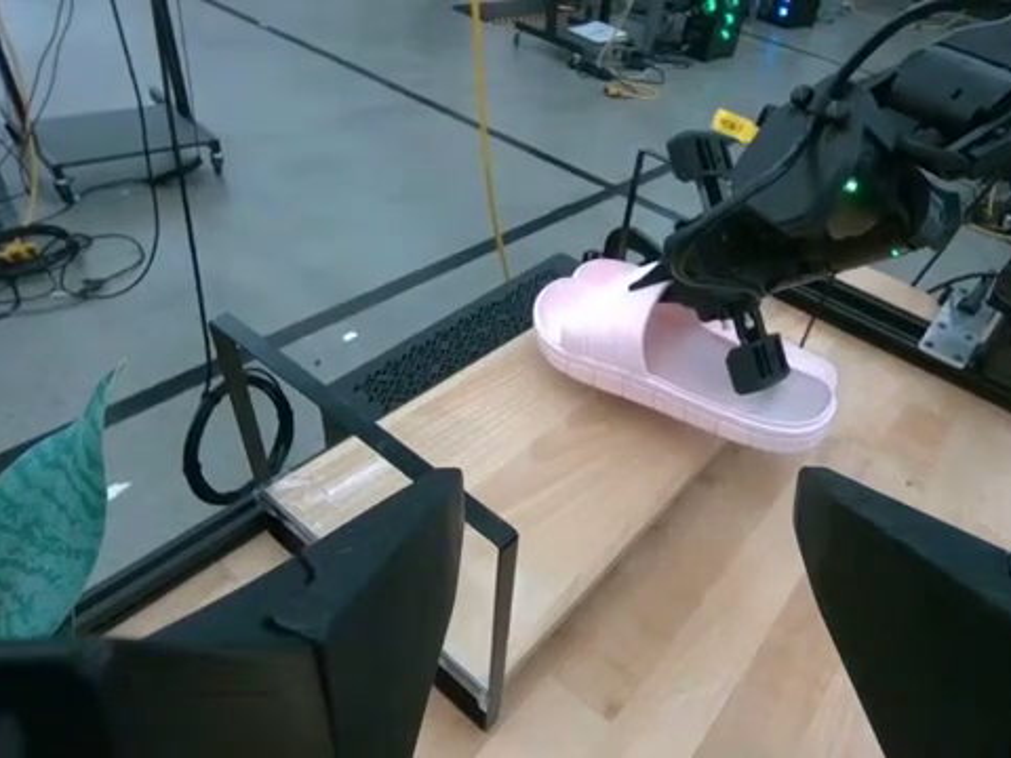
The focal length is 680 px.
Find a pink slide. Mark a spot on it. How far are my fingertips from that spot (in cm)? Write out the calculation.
Where the fingertips would meet: at (639, 504), depth ≈ 11.0 cm
Pink slide: at (628, 344), depth ≈ 49.5 cm
Forward = object depth - fingertip depth = 49.5 - 11.0 = 38.5 cm
Right of the fingertips ≈ 2.8 cm
Down from the fingertips ≈ -4.9 cm
Total distance = √(forward² + right² + down²) = √(38.5² + 2.8² + (-4.9)²) = 38.9 cm
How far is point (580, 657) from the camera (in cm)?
42.5
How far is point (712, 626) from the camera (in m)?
0.46
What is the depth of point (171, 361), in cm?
177.2
